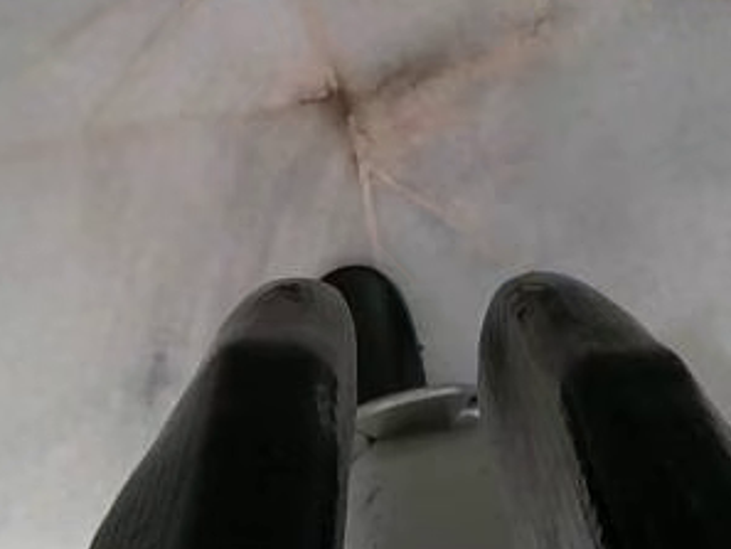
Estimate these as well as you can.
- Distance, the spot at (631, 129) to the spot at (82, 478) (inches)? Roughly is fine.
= 17
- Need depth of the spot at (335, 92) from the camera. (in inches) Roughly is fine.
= 26
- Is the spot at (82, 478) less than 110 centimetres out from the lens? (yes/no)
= yes
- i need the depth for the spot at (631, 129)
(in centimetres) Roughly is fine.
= 67
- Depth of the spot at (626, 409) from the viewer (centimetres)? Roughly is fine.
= 7
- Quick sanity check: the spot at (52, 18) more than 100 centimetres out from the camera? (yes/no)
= no
